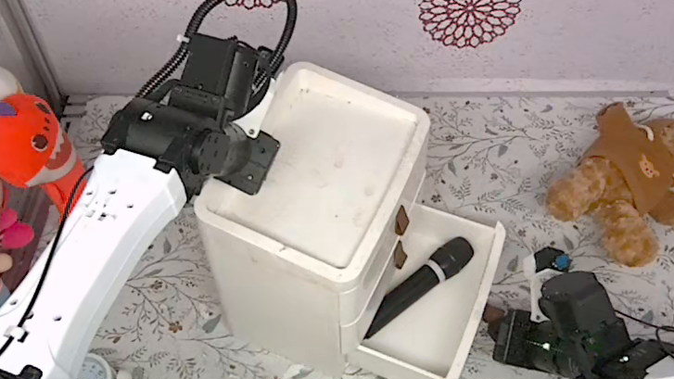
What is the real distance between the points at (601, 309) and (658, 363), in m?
0.077
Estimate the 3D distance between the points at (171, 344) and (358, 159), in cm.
37.3
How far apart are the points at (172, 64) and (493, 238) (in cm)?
53.8
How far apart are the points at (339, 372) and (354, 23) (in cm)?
57.3
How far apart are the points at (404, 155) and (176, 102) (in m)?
0.319
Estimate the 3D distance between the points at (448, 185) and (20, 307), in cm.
76.0
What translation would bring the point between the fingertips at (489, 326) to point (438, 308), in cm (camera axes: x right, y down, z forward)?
-6.0, -1.1, 6.5
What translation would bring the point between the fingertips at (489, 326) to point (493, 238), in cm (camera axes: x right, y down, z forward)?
1.6, -11.1, 5.1
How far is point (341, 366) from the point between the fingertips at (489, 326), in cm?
20.2
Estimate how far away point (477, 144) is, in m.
1.183
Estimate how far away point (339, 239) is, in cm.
76.2
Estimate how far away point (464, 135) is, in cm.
118.8
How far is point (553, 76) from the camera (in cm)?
126.5
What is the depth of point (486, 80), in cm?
127.0
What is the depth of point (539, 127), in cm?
120.3
